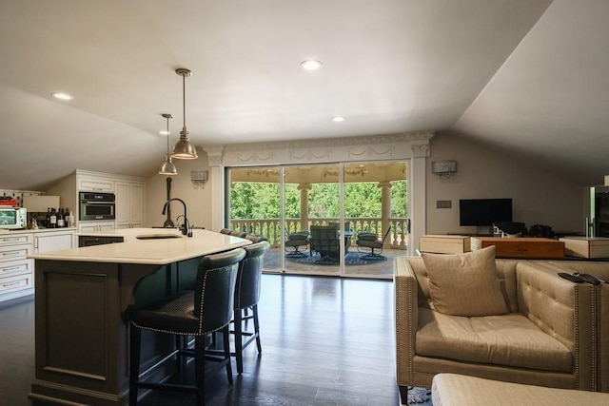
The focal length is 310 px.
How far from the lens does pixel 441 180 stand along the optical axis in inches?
193

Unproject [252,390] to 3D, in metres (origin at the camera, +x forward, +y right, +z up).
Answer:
(2.05, -0.34, -1.23)

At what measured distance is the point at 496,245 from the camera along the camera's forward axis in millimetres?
2494

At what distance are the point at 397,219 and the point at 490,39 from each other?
3.61m

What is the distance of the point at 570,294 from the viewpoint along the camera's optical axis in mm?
1612

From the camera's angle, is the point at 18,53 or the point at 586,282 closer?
the point at 586,282

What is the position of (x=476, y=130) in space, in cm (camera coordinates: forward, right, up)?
(426, 234, 99)

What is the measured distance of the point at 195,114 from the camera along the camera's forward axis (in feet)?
12.9

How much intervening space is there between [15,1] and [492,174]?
212 inches

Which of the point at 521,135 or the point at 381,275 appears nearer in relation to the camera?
the point at 521,135

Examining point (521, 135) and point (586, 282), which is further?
point (521, 135)

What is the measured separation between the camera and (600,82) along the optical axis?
2.22 metres

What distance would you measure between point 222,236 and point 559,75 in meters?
3.21

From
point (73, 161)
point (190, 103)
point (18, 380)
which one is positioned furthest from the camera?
point (73, 161)

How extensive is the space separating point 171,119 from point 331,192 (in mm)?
2854

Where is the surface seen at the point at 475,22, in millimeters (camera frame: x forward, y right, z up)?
(1986, 1086, 1150)

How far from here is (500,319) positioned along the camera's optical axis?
201 cm

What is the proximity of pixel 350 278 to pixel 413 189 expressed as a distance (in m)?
1.83

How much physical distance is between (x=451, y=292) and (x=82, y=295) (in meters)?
2.35

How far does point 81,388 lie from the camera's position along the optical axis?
6.20ft

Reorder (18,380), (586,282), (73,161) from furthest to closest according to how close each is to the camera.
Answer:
(73,161) > (18,380) > (586,282)

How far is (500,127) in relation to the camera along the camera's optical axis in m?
3.77

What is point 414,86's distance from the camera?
303cm
